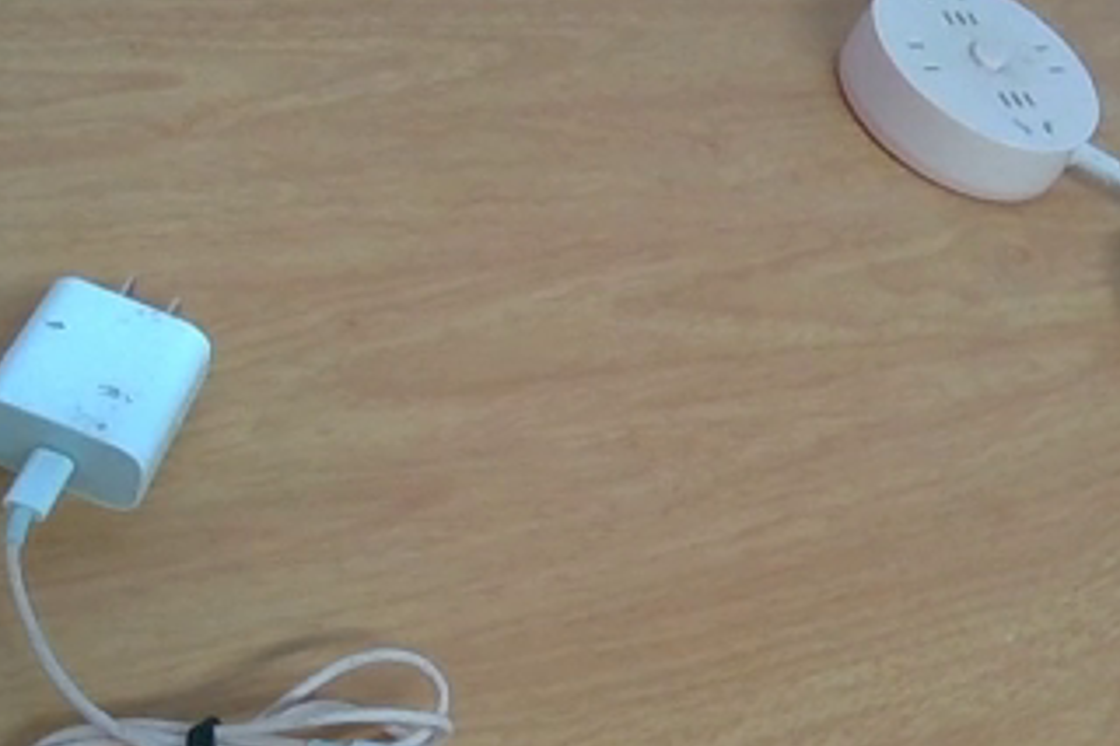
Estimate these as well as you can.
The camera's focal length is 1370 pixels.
If the wrist rolled 180 degrees so the camera is upside down, would the round pink socket hub show up to the right or left of the white charger?
A) right
B) left
-> B
From the camera's view, which of the two is not the leftmost: the white charger or the round pink socket hub?
A) the white charger
B) the round pink socket hub
-> B
